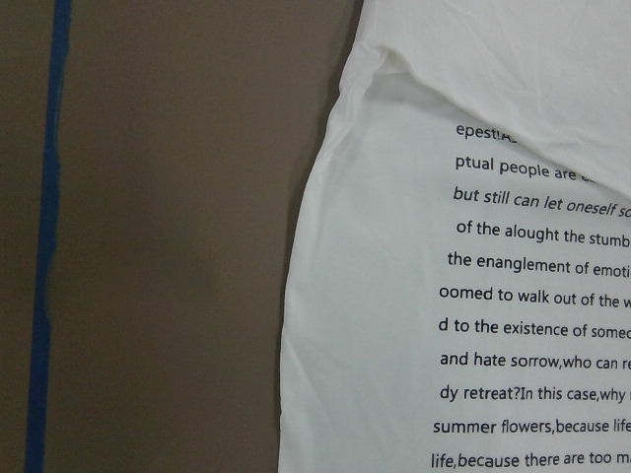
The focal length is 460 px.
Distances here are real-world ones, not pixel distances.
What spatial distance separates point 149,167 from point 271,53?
0.106 metres

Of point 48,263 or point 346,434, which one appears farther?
point 346,434

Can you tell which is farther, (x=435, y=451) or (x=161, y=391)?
(x=435, y=451)

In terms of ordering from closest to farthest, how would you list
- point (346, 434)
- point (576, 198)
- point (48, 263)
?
point (48, 263) → point (346, 434) → point (576, 198)

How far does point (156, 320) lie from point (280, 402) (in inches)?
3.59

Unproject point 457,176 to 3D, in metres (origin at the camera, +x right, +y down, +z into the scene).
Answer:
(0.097, -0.043, 0.313)

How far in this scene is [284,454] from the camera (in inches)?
11.20

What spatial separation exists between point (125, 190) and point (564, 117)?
0.999 feet

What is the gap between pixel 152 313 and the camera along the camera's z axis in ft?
0.896

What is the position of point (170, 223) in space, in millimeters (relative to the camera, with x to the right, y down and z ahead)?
(-88, -10, 277)

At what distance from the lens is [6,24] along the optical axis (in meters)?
0.264

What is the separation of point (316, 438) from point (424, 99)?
0.234m

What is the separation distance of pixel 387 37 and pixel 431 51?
0.032 m

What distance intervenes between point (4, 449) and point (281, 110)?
25.5cm

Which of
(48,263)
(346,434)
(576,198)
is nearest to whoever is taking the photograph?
(48,263)

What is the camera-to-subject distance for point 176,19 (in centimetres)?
28.4

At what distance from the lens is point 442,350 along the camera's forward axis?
30.7cm

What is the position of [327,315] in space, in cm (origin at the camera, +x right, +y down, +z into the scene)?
(0.8, 4.9, 29.2)

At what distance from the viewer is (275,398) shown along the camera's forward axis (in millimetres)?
286

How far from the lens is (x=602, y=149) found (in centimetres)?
33.6

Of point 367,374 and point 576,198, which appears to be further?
point 576,198

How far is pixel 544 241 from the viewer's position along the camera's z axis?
32.7 centimetres

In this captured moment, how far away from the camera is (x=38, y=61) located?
267mm
